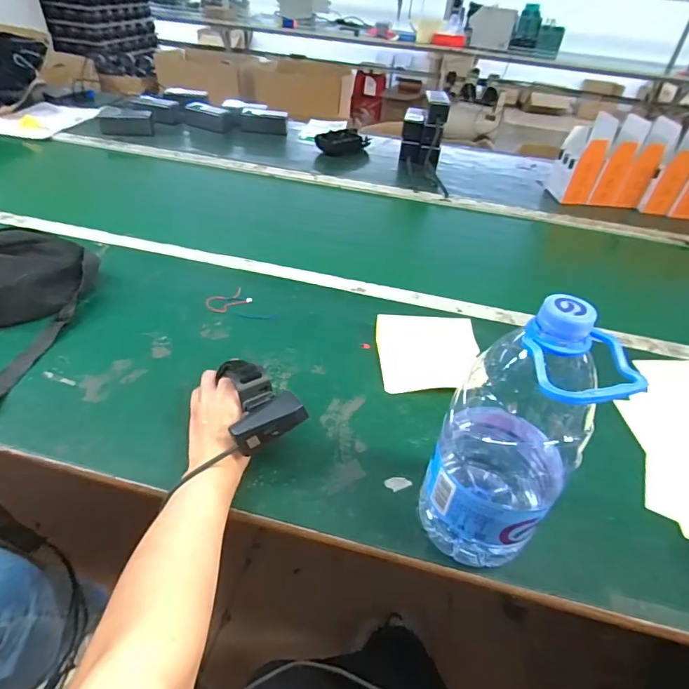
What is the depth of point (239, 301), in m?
0.645
